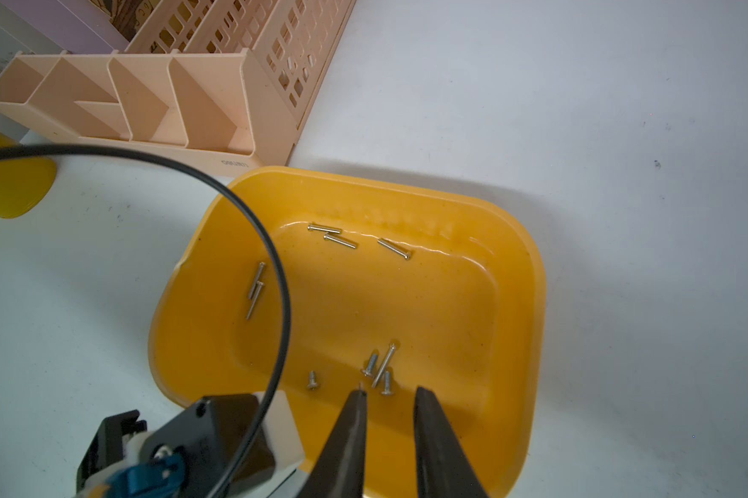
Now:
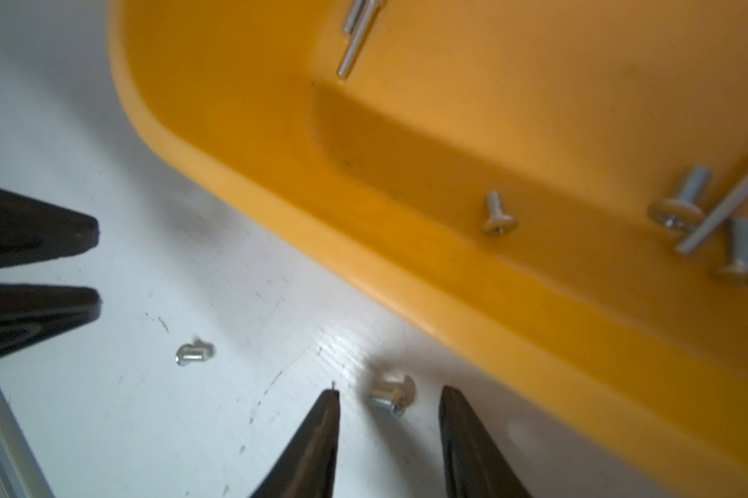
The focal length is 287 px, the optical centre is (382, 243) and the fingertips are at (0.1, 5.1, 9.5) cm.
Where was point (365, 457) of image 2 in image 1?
out of view
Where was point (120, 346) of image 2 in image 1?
out of view
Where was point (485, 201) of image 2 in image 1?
[308, 375]
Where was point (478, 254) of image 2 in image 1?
[307, 401]
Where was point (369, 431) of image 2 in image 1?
out of view
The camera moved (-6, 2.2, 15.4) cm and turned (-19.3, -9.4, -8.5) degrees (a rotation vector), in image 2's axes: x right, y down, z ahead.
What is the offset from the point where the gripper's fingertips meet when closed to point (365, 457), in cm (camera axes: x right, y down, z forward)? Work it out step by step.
Same point in image 1: out of view, so can't triangulate
Estimated depth ≈ 10.3 cm
Right of the camera ≈ -0.6 cm
Down from the camera ≈ 7.2 cm
Offset = (right, down, depth) − fingertips = (-0.6, 7.2, 10.3) − (0.1, 5.1, 9.5) = (-0.7, 2.1, 0.8) cm
Would closing now pinch that exact spot? no
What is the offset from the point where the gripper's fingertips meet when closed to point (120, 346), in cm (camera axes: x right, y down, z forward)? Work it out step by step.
Same point in image 1: out of view, so can't triangulate
Estimated depth ≈ 14.9 cm
Right of the camera ≈ -13.7 cm
Down from the camera ≈ 5.0 cm
Offset = (right, down, depth) − fingertips = (-13.7, 5.0, 14.9) − (0.1, 5.1, 9.5) = (-13.8, -0.1, 5.4) cm
Would closing now pinch that exact spot? no
